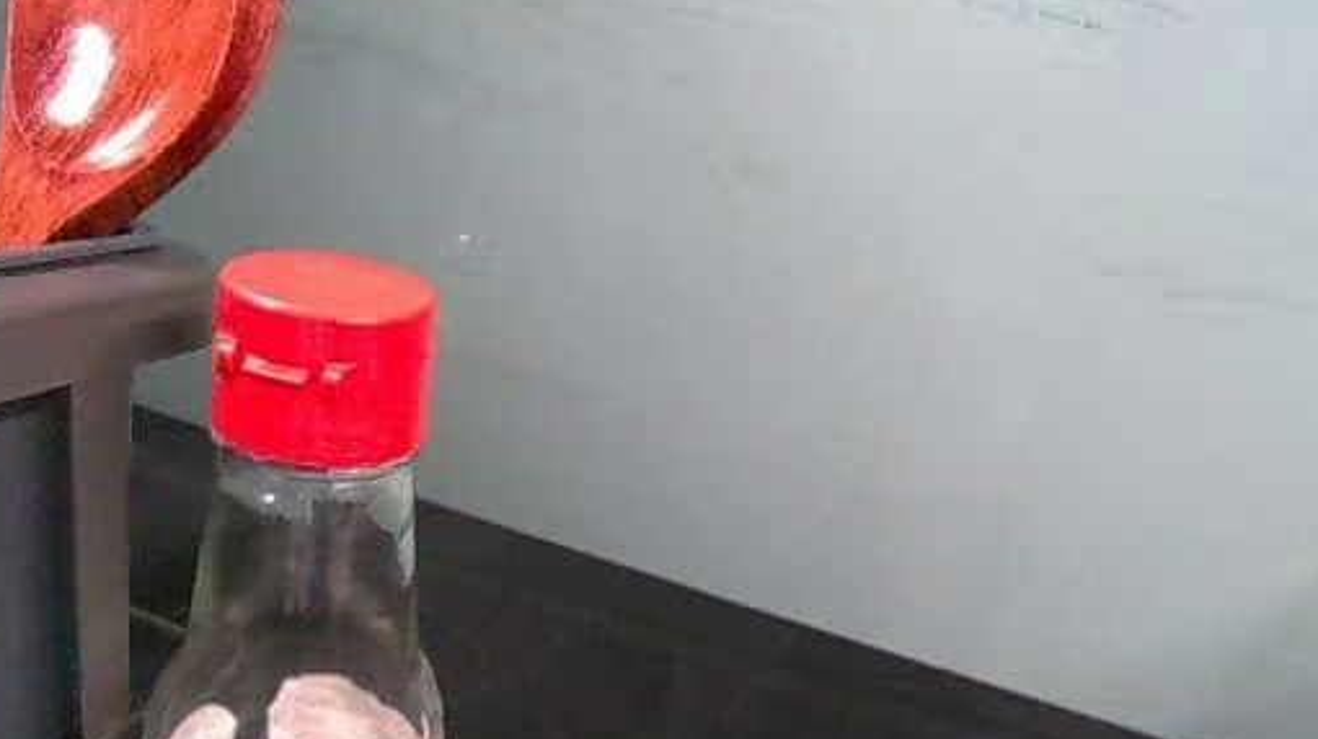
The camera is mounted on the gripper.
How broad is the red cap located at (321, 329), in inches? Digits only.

1.1

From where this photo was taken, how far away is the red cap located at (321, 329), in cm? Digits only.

13.1

